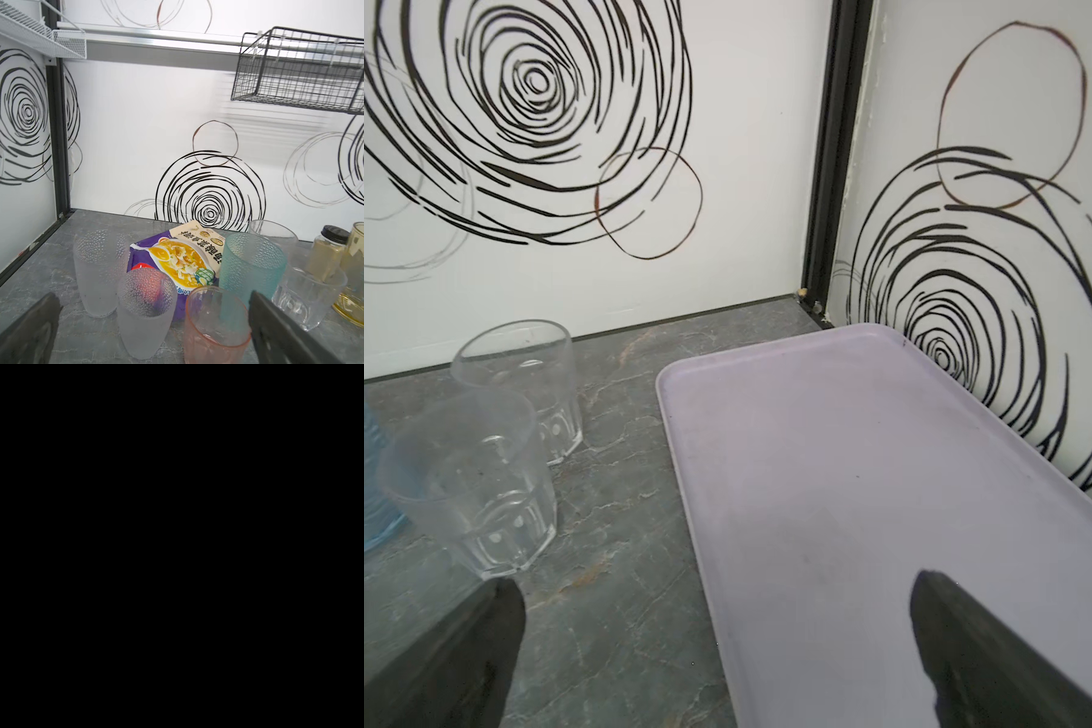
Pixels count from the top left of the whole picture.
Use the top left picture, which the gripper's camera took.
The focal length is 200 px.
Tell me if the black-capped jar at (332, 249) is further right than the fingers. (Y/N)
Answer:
Y.
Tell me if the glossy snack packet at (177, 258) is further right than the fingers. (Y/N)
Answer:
Y.
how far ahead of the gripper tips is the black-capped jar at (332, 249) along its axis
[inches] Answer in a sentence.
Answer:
The forward offset of the black-capped jar at (332, 249) from the gripper's fingertips along the gripper's pointing direction is 8.6 in.
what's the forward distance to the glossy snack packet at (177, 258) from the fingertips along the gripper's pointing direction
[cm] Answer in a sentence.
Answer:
The fingertips would draw level with the glossy snack packet at (177, 258) after a forward move of 23.6 cm.
